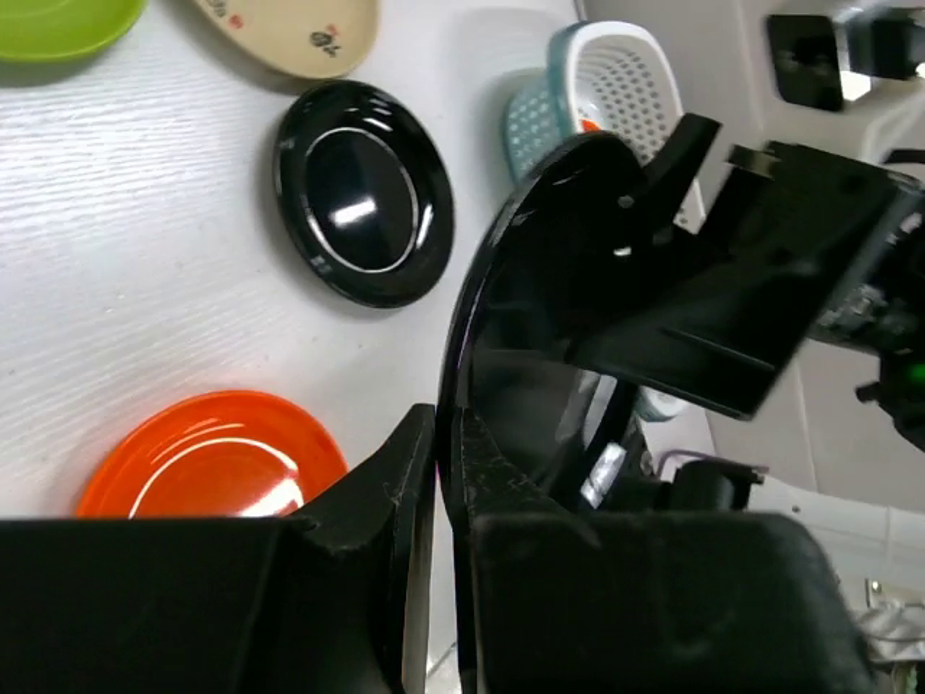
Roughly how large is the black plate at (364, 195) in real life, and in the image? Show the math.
Physical size ≈ 14.7 cm
Edge pixels: (312, 90), (417, 300)
Size in pixels = √((417 − 312)² + (300 − 90)²) = 235 px
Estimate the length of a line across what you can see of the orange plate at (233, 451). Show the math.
Physical size ≈ 12.3 cm
Edge pixels: (109, 455), (339, 452)
Size in pixels = √((339 − 109)² + (455 − 452)²) = 230 px
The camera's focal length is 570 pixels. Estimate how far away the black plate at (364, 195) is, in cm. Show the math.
Depth = focal length × physical size / size in pixels = 570 × 14.7 / 235 = 35.7 cm
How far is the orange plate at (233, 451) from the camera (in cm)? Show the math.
Depth = focal length × physical size / size in pixels = 570 × 12.3 / 230 = 30.5 cm
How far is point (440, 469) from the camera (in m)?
0.131
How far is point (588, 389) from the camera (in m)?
0.229
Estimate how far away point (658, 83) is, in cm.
58.7
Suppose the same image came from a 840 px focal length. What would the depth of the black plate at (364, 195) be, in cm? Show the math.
Depth = focal length × physical size / size in pixels = 840 × 14.7 / 235 = 52.5 cm
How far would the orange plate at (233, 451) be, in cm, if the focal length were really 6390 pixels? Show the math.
Depth = focal length × physical size / size in pixels = 6390 × 12.3 / 230 = 341.7 cm
